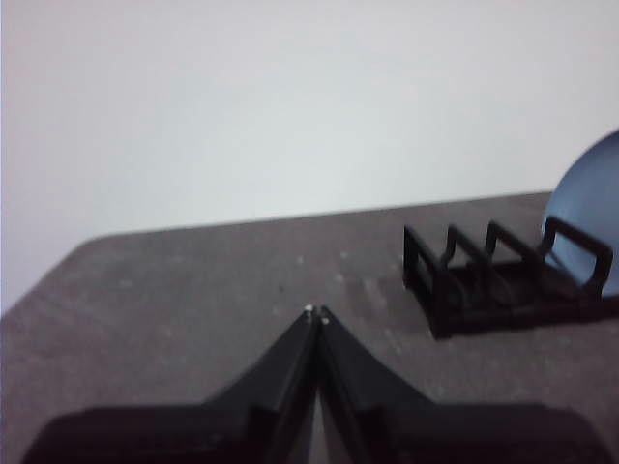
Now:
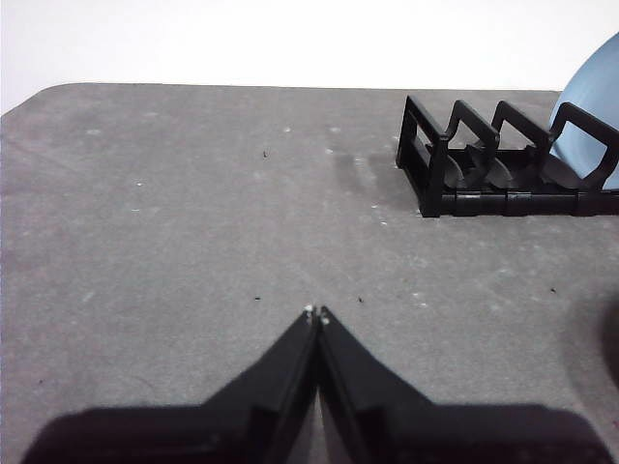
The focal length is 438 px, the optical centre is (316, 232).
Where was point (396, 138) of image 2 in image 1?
[401, 258]
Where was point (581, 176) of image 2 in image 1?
[580, 284]
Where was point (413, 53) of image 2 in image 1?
[407, 175]
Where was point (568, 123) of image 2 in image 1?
[558, 234]
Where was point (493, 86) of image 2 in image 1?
[489, 192]
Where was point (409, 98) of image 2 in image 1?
[406, 228]
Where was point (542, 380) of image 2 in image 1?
out of view
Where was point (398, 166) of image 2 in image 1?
[406, 287]
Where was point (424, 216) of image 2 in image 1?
[435, 337]
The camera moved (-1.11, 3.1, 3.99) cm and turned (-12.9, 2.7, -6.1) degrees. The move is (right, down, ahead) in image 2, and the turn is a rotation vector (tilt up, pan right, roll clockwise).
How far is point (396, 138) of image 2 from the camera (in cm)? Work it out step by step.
In image 1: (401, 258)
Lens distortion: small
Corrected for the turn = (401, 258) rotated by (12.9, -2.7, 6.1) degrees = (382, 167)
Disparity in y = 167 - 138 = 29 px
Pixels from centre = 167 - 232 = -65 px
Depth = (focal length * move down - pixels from centre * move ahead) / disparity = (438 * 3.1 - (-65) * 3.99) / 29 = (1357.8 - (-259.35)) / 29 = 1617.15 / 29 = 55.8 cm
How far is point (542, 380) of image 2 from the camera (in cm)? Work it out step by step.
In image 1: out of view, so can't triangulate
Depth ≈ 26.1 cm
